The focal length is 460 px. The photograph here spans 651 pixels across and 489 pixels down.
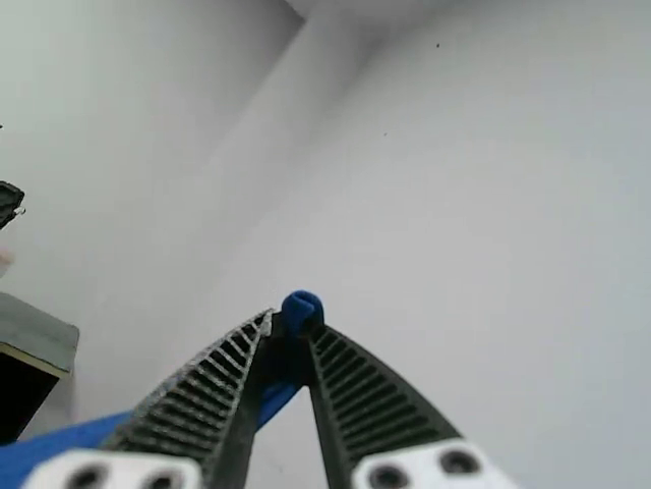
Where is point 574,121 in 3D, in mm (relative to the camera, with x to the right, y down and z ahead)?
(290, -133, 531)

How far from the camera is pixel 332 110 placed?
3.803 feet

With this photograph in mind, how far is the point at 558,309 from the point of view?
0.425 m

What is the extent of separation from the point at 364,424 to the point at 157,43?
1307 millimetres

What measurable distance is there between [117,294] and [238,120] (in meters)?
0.567

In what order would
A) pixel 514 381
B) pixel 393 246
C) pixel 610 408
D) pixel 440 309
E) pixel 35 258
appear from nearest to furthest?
pixel 610 408 → pixel 514 381 → pixel 440 309 → pixel 393 246 → pixel 35 258

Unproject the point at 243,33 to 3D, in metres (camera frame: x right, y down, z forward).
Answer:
(-0.208, -0.552, 1.252)

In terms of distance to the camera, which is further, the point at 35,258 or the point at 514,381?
the point at 35,258

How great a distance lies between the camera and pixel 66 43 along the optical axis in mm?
1139

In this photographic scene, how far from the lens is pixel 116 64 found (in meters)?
1.178

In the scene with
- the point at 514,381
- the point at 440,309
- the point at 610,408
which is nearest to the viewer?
the point at 610,408

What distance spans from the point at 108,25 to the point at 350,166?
0.750m

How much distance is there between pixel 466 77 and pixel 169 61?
80.2 centimetres

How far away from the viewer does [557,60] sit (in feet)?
1.998

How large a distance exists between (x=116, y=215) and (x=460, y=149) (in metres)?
0.926

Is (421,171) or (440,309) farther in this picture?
(421,171)

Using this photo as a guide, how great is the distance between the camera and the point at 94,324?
4.060ft

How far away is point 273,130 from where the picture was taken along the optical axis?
119.6 cm

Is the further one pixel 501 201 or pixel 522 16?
pixel 522 16

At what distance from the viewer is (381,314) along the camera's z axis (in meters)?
0.609

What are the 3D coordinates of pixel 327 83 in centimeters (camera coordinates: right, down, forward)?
(1.6, -39.5, 118.2)

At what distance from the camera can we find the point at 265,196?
116.8 centimetres

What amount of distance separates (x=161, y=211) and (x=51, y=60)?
1.457 feet
